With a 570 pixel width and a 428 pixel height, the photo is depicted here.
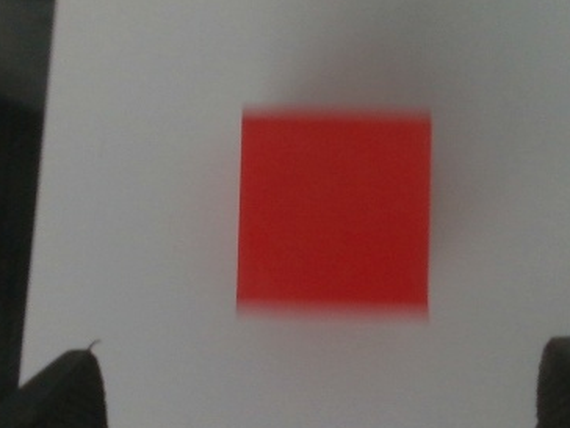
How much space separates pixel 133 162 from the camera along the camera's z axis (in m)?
0.24

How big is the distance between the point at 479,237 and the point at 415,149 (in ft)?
0.22

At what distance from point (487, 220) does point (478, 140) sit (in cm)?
2.7

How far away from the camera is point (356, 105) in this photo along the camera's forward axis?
0.791 ft

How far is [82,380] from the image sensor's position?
0.361 ft

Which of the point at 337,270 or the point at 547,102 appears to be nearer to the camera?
the point at 337,270

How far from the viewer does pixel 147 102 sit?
24.5 centimetres

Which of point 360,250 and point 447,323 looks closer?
point 360,250

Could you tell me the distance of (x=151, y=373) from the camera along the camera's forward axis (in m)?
0.24

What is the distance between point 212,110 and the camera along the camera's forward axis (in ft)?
0.80

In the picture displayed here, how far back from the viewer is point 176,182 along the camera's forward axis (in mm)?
243

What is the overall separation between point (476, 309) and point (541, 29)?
98mm

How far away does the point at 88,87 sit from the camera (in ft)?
0.81

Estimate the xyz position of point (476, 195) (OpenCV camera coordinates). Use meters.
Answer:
(0.065, -0.006, 0.240)

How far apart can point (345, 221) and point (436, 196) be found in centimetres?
6.7

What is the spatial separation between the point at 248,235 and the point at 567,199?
4.70 inches

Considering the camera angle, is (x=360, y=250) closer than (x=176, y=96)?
Yes

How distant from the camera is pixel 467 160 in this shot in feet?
0.79

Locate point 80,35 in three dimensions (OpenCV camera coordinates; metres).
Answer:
(-0.070, -0.061, 0.246)

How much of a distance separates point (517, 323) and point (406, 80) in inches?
3.56

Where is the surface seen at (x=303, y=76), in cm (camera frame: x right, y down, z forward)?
(0.6, -4.7, 24.2)
